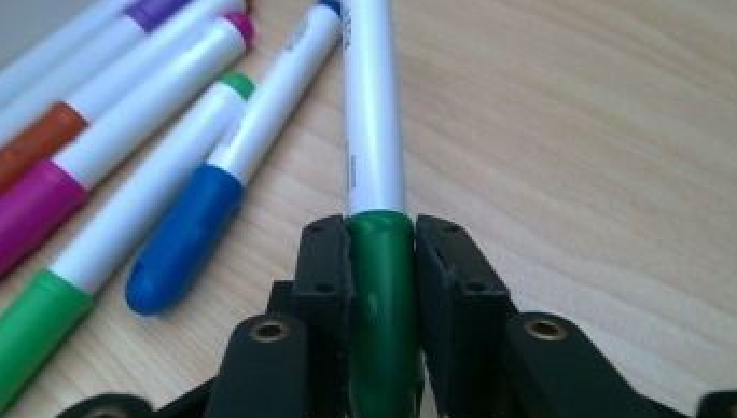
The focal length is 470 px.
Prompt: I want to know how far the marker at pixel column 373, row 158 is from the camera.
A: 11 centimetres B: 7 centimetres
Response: A

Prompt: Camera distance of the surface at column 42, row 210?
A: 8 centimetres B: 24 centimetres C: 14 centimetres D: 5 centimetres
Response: C

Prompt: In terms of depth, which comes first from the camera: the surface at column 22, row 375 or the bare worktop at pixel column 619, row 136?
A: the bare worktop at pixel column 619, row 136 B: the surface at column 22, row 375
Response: B

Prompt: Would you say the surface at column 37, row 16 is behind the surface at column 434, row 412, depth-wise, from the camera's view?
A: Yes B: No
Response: A

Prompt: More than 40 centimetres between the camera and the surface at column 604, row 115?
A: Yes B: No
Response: B

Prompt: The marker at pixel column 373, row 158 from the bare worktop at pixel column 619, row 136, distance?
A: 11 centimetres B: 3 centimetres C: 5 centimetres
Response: A

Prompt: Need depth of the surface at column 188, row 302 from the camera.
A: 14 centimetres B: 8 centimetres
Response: A

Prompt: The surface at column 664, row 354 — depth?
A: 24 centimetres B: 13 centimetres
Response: B

